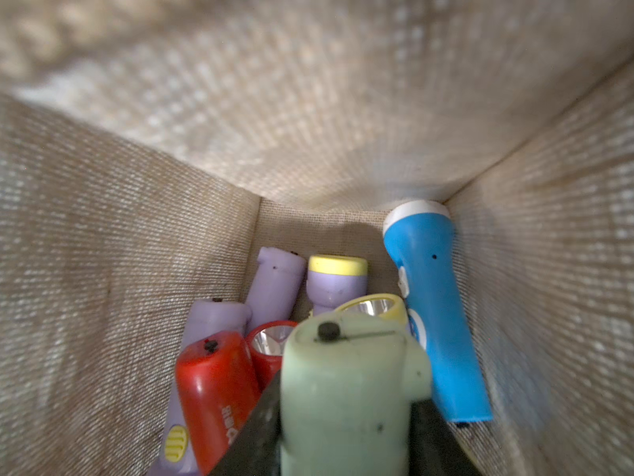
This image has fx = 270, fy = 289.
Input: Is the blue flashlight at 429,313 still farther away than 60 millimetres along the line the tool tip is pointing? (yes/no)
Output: no
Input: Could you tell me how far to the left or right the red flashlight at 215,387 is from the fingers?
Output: 6.6 centimetres to the left
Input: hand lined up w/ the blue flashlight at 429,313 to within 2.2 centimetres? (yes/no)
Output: no
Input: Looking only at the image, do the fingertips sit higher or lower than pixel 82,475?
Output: higher
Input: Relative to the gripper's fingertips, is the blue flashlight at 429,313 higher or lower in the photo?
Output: higher
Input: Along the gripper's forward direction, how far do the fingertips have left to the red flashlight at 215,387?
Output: 2.3 centimetres
